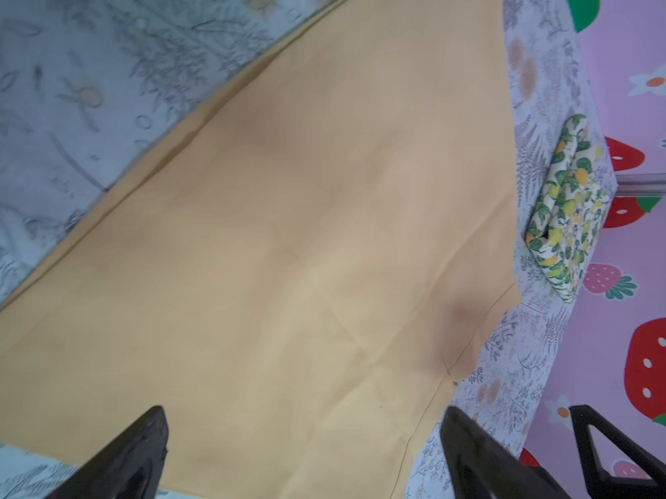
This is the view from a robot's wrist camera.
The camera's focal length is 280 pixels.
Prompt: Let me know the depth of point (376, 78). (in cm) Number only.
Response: 21.7

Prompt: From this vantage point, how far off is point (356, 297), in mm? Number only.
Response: 241

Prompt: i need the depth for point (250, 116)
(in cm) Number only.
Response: 16.6

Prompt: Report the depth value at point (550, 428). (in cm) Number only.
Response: 61.1

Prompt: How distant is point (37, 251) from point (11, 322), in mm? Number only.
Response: 33

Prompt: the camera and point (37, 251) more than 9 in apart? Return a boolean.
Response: False

